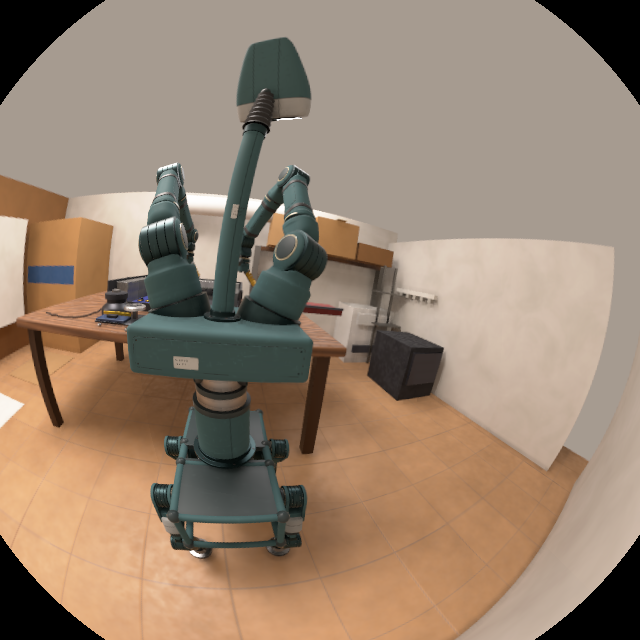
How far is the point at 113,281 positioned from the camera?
40.73 inches

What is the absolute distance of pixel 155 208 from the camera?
0.435 metres

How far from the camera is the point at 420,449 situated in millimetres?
1354

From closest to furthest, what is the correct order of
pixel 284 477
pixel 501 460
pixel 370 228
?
pixel 284 477, pixel 501 460, pixel 370 228

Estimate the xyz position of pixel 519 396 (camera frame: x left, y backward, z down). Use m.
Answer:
(-1.615, -1.317, 0.619)

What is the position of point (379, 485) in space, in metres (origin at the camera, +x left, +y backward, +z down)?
(-0.329, -1.030, 0.916)

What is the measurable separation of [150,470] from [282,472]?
0.727m

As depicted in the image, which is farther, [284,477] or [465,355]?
[465,355]

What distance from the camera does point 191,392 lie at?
1.633 m

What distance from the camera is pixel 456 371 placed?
201.1 centimetres

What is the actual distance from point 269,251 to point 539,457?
345.1cm

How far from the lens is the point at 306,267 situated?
1.792 ft

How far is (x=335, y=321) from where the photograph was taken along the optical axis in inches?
128.79

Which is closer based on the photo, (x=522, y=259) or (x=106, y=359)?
(x=522, y=259)

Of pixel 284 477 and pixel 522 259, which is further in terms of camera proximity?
pixel 522 259

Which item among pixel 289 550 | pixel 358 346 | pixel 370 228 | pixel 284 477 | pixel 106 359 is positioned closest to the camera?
pixel 289 550

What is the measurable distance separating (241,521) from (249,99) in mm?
1052

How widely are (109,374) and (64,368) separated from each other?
23.05 inches

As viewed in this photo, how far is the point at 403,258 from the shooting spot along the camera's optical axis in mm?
2938

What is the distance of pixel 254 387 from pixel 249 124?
1.932 meters

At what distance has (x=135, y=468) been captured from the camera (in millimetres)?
757

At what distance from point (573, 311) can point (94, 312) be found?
3073mm

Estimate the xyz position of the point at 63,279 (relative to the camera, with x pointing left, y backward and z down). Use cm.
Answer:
(269.5, -132.7, -42.6)
